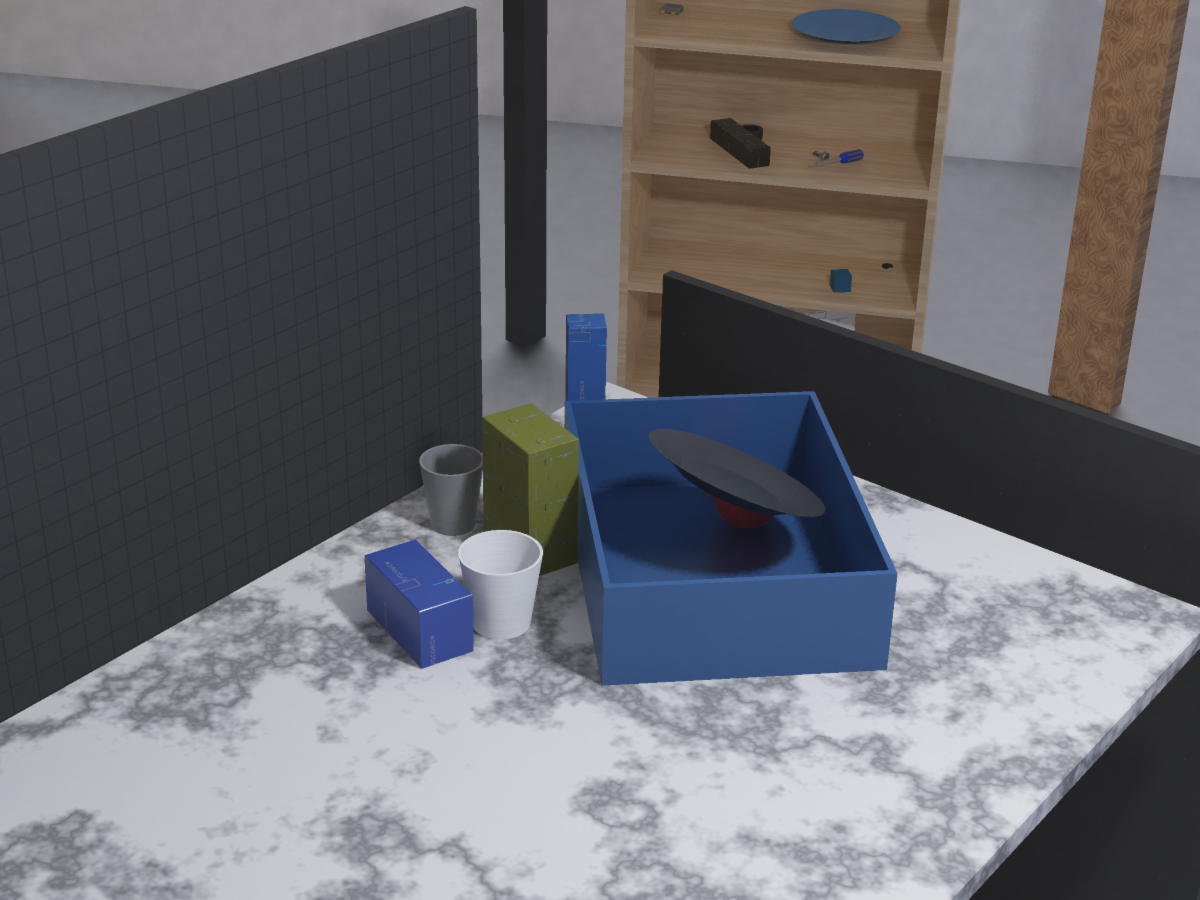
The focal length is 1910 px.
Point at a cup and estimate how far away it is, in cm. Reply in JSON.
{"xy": [452, 487], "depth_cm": 217.3}
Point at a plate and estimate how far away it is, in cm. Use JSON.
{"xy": [735, 475], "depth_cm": 216.9}
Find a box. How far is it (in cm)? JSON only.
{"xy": [419, 603], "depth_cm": 196.4}
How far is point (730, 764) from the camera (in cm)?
186.0
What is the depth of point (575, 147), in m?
5.399
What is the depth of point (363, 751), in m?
1.868
